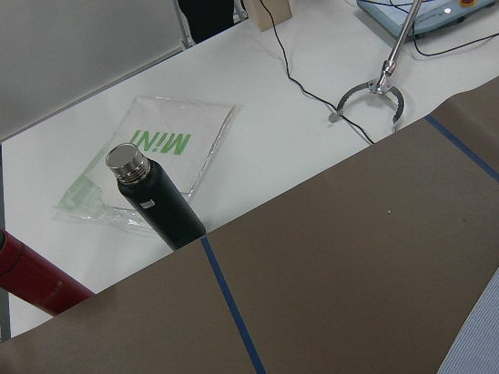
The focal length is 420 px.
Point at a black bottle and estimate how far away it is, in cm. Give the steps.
Location: (156, 196)
Edges: (135, 209), (172, 182)
Span in the image = √((172 - 135)² + (209 - 182)²) = 46 px
True span ≈ 6.8 cm
Distance = focal length × true span / span in the image = 420 × 6.8 / 46 = 62.1 cm
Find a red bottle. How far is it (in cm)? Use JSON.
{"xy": [37, 283], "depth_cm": 60.4}
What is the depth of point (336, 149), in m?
0.823
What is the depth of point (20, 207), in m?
0.927
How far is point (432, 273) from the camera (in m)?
0.527
